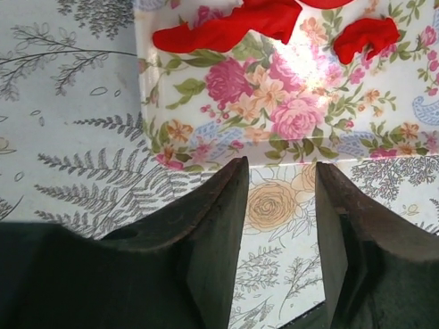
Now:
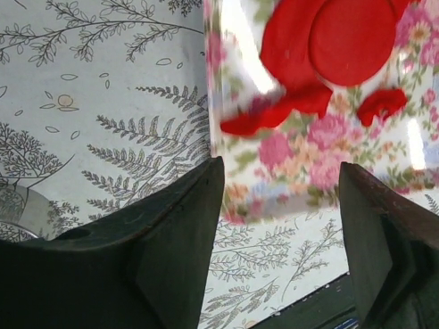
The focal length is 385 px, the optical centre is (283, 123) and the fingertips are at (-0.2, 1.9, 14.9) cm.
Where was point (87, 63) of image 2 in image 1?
[14, 103]
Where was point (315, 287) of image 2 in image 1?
[314, 303]
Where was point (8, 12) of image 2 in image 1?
out of view
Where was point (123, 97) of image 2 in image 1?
[62, 133]
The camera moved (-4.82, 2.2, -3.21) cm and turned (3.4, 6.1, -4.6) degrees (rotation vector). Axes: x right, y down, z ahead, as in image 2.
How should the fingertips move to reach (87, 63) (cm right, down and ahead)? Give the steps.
In image 1: (14, 103)
Lens distortion: small
Without the rotation = (14, 103) rotated by (-3.4, -6.1, 4.6) degrees = (-49, 100)
Shift in x = -49 - 87 = -136 px
Pixels from centre = -49 - 283 = -332 px
Depth = (focal length · move right - pixels from centre · move ahead) / shift = (385 · (-4.82) - (-332) · (-3.21)) / (-136) = (-1855.7 - 1065.72) / (-136) = -2921.42 / (-136) = 21.5 cm
Right of the camera = (x - centre x) · depth / focal length = (87 - 283) · 21.5 / 385 = -10.9 cm
Down from the camera = (y - centre y) · depth / focal length = (63 - 123) · 21.5 / 385 = -3.4 cm
From the fingertips = (right, down, depth) - fingertips = (-10.9, -3.4, 21.5) - (-0.2, 1.9, 14.9) = (-10.7, -5.3, 6.6) cm
Between the fingers? no
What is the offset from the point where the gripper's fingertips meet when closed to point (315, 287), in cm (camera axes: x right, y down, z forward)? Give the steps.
In image 1: (314, 303)
Lens distortion: small
Without the rotation = (314, 303) rotated by (-3.4, -6.1, 4.6) degrees = (257, 332)
Shift in x = 257 - 315 = -58 px
Pixels from centre = 257 - 283 = -26 px
Depth = (focal length · move right - pixels from centre · move ahead) / shift = (385 · (-4.82) - (-26) · (-3.21)) / (-58) = (-1855.7 - 83.46) / (-58) = -1939.16 / (-58) = 33.4 cm
Right of the camera = (x - centre x) · depth / focal length = (315 - 283) · 33.4 / 385 = 2.8 cm
Down from the camera = (y - centre y) · depth / focal length = (287 - 123) · 33.4 / 385 = 14.2 cm
From the fingertips = (right, down, depth) - fingertips = (2.8, 14.2, 33.4) - (-0.2, 1.9, 14.9) = (3.0, 12.3, 18.5) cm
Between the fingers? no
